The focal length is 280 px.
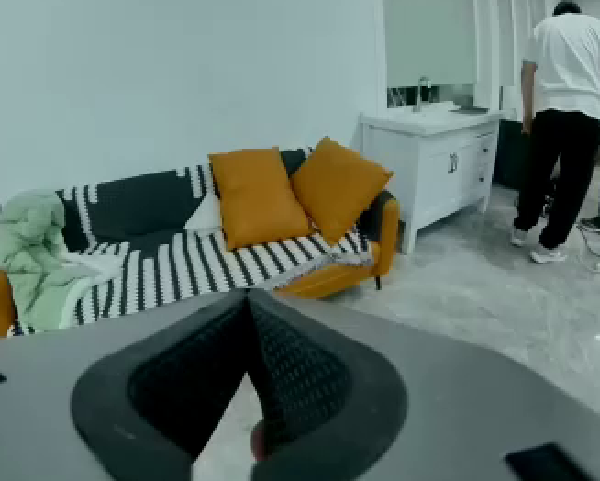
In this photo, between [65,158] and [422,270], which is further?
[422,270]

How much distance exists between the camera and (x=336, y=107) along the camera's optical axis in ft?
5.236

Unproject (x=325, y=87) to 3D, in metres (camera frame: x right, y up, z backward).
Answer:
(0.183, 0.897, -1.496)

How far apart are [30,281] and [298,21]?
181.8 cm

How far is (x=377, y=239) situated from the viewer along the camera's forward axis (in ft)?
4.238

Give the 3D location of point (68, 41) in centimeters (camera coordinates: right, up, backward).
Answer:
(-106.6, 86.3, -77.0)

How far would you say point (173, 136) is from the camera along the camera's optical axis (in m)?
1.238

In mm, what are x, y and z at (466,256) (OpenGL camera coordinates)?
(1056, -141, -1738)

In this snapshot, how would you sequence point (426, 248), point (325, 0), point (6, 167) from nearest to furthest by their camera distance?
point (6, 167) < point (325, 0) < point (426, 248)

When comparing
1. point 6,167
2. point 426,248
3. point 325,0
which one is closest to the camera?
point 6,167

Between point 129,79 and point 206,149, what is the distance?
543mm

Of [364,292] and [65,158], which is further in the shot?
[364,292]

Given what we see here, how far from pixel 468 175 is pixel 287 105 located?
134.1 centimetres

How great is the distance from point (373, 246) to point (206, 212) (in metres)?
0.802

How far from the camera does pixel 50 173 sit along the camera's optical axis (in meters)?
1.027

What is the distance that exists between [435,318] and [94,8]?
2.223 metres

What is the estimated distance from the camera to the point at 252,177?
4.174 feet

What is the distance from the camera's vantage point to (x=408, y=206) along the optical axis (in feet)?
5.436

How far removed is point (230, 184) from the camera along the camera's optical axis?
1246mm

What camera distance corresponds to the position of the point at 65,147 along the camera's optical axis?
1006 mm

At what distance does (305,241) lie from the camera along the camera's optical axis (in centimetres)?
126.9

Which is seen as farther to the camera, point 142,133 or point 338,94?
point 338,94

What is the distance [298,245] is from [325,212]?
0.626 ft
